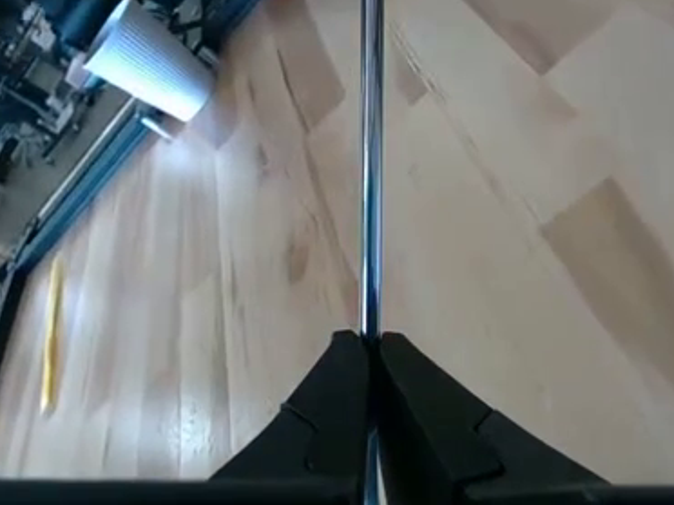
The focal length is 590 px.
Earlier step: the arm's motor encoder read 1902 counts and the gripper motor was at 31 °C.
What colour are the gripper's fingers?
The gripper's fingers are black.
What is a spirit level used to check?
Whether a surface is level or upright
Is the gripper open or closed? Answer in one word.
Closed
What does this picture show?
A black gripper holds a shiny metal rod over a pale wooden surface, with a thin yellow stick and a white ribbed cup-like object off to the left.
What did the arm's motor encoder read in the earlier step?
The arm's motor encoder read 1902 counts.
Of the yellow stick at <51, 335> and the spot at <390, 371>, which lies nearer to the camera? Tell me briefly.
The spot at <390, 371>, it seems.
